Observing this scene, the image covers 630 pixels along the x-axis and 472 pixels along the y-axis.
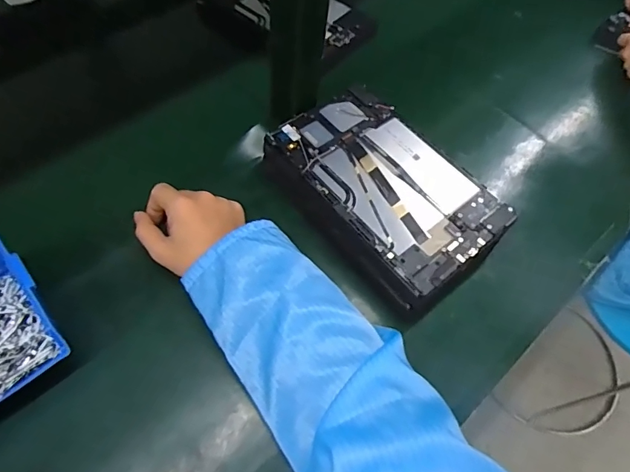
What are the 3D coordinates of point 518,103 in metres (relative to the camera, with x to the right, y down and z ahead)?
(0.454, -0.298, 1.020)

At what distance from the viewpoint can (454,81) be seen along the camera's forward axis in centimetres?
79.9

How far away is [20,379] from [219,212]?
0.740 feet

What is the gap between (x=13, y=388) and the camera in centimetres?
36.8

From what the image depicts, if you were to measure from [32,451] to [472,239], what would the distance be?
0.46m

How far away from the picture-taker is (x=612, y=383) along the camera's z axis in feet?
3.43

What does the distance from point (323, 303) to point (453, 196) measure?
0.19 metres

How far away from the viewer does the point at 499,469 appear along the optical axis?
1.044 feet

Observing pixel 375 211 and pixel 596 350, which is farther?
pixel 596 350

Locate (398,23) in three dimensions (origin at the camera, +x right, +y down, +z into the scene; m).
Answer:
(0.128, -0.327, 0.690)

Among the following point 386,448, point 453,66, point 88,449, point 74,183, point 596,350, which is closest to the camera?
point 386,448

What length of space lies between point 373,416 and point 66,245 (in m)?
0.48

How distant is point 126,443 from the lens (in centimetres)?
40.9

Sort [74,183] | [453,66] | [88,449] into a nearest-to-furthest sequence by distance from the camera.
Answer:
1. [88,449]
2. [74,183]
3. [453,66]

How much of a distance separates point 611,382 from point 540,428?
0.19 m

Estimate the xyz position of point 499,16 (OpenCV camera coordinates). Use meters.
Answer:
(0.321, -0.385, 0.793)

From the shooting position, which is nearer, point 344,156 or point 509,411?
point 344,156

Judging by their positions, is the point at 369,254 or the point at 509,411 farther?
the point at 509,411

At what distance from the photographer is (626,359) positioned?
104.2 centimetres

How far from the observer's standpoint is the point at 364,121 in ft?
1.69

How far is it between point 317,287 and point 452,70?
55.8 cm

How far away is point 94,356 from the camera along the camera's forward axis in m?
0.42

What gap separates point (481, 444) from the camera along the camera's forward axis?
3.509 ft
